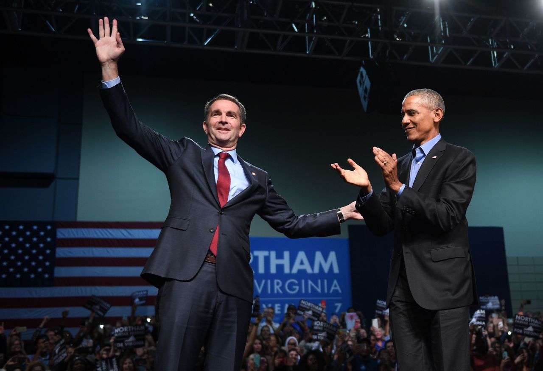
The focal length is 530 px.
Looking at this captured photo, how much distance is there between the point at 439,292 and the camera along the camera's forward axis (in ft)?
6.44

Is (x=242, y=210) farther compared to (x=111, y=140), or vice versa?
(x=111, y=140)

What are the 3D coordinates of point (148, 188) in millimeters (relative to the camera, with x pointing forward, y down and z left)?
(10188, 57, 2377)

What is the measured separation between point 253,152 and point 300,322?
153 inches

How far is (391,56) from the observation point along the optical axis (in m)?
9.62

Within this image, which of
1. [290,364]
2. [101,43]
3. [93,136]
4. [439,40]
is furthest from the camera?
[93,136]

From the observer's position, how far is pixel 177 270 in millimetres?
1833

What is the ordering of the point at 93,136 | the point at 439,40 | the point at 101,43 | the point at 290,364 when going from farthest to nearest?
the point at 93,136 → the point at 439,40 → the point at 290,364 → the point at 101,43

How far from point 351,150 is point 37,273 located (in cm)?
650

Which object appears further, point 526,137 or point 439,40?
point 526,137

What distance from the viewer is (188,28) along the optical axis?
8.35 m

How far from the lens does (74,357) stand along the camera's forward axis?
5.62 m

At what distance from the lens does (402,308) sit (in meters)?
2.08

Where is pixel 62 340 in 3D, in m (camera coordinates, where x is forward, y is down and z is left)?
(5.92, 1.73, 2.34)

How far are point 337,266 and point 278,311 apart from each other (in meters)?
1.42

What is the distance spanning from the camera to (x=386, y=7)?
8148 millimetres

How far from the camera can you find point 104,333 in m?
7.66

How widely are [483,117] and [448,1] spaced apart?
4273 millimetres

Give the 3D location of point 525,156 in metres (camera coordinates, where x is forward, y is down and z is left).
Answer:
(11.70, -0.64, -5.63)

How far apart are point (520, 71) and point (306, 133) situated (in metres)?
4.18

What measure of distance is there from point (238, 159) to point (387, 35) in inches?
272

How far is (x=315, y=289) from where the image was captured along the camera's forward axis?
9953mm
